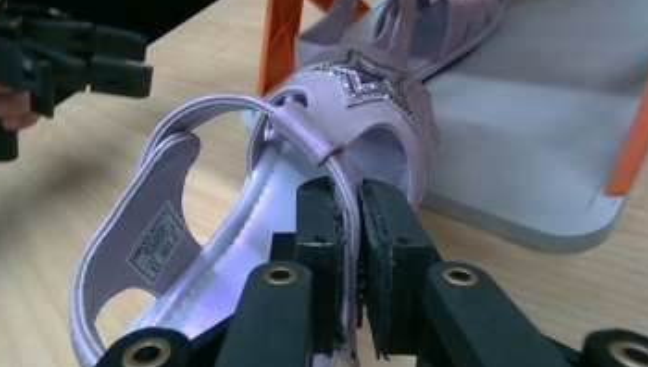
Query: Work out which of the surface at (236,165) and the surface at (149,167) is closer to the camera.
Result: the surface at (149,167)
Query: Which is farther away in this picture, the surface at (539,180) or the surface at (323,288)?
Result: the surface at (539,180)
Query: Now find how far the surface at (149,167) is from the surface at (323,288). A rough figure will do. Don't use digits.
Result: seventy-three millimetres
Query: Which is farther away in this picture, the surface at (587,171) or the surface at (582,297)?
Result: the surface at (587,171)
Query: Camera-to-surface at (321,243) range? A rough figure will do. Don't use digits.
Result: seventy-seven millimetres
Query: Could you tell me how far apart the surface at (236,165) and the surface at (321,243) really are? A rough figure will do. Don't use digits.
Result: two hundred thirteen millimetres
